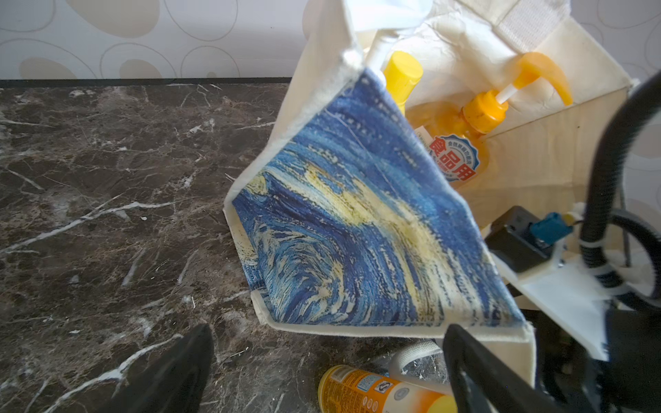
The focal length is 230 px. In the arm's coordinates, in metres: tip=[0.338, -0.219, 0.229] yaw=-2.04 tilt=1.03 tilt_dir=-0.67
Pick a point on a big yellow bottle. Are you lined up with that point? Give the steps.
Big yellow bottle: pixel (354, 390)
Spot straight below the gripper: (269, 346)
Error right in the picture: about 0.064 m
Error up in the picture: about -0.031 m
Picture right, in the arm's axes = (cos(yaw), sin(yaw)) = (cos(-2.04), sin(-2.04)) = (-0.452, -0.892)
Picture up, in the arm's axes = (-sin(yaw), cos(yaw)) = (0.892, -0.452)
Move = error right * picture right + error up * picture up = 0.064 * (-0.452, -0.892) + (-0.031) * (0.892, -0.452) = (-0.057, -0.043) m
Target = tip + move = (0.338, -0.219) + (-0.057, -0.043) = (0.281, -0.262) m
Distance to move = sqrt((-0.057)^2 + (-0.043)^2) = 0.071 m
Lined up (within 0.02 m)? 0.071 >= 0.02, so no
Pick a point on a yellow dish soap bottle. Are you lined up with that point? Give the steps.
Yellow dish soap bottle: pixel (451, 129)
Spot straight below the gripper: (269, 346)
Error right in the picture: about 0.143 m
Error up in the picture: about 0.184 m
Picture right, in the arm's axes = (cos(yaw), sin(yaw)) = (cos(-2.04), sin(-2.04)) = (-0.452, -0.892)
Picture up, in the arm's axes = (-sin(yaw), cos(yaw)) = (0.892, -0.452)
Move = error right * picture right + error up * picture up = 0.143 * (-0.452, -0.892) + 0.184 * (0.892, -0.452) = (0.099, -0.211) m
Target = tip + move = (0.338, -0.219) + (0.099, -0.211) = (0.437, -0.430) m
Distance to move = sqrt(0.099^2 + (-0.211)^2) = 0.233 m
Lined up (within 0.02 m)? 0.233 >= 0.02, so no
